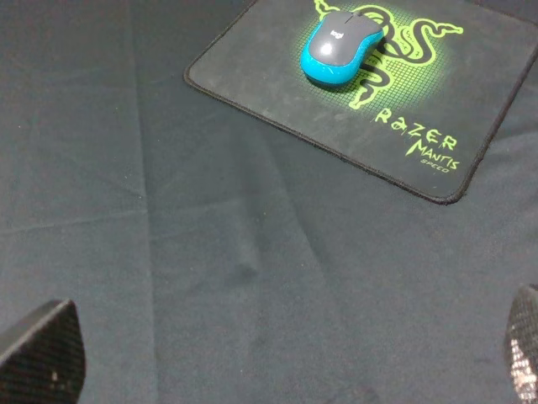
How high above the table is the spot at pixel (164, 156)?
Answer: about 0.0 centimeters
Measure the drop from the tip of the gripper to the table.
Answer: about 21.4 centimeters
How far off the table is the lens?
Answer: about 33.4 centimeters
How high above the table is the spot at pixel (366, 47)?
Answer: about 3.0 centimeters
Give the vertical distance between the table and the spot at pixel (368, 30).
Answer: about 3.5 centimeters
